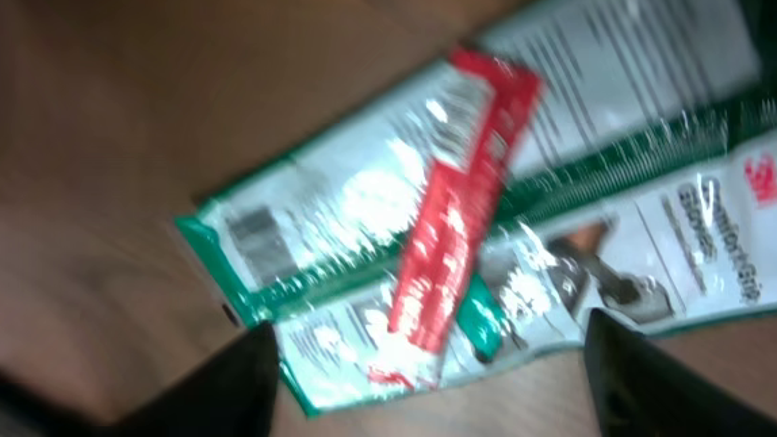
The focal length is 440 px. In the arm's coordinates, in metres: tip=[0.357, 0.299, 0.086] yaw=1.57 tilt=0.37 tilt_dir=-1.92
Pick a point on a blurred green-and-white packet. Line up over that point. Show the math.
Blurred green-and-white packet: at (643, 221)
Where the gripper would land: (500, 216)
Error right in the picture ≈ 0.051 m
Error up in the picture ≈ 0.005 m
Picture right, in the arm's axes = (cos(yaw), sin(yaw)) = (cos(1.57), sin(1.57)) = (0.001, 1.000)
Picture up, in the arm's axes = (-sin(yaw), cos(yaw)) = (-1.000, 0.001)
Move = error right * picture right + error up * picture up = 0.051 * (0.001, 1.000) + 0.005 * (-1.000, 0.001) = (-0.005, 0.051) m
New position = tip + move = (0.357, 0.299) + (-0.005, 0.051) = (0.352, 0.350) m
Length of the move = sqrt((-0.005)^2 + 0.051^2) = 0.051 m
Lined up to begin with (within 0.02 m)? 0.051 >= 0.02, so no
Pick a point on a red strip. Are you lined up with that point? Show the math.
Red strip: at (454, 221)
Where the gripper would land: (500, 216)
Error right in the picture ≈ -0.019 m
Error up in the picture ≈ -0.004 m
Picture right, in the arm's axes = (cos(yaw), sin(yaw)) = (cos(1.57), sin(1.57)) = (0.001, 1.000)
Picture up, in the arm's axes = (-sin(yaw), cos(yaw)) = (-1.000, 0.001)
Move = error right * picture right + error up * picture up = -0.019 * (0.001, 1.000) + (-0.004) * (-1.000, 0.001) = (0.004, -0.019) m
New position = tip + move = (0.357, 0.299) + (0.004, -0.019) = (0.361, 0.280) m
Length of the move = sqrt(0.004^2 + (-0.019)^2) = 0.019 m
Lined up (within 0.02 m)? 0.019 < 0.02, so yes
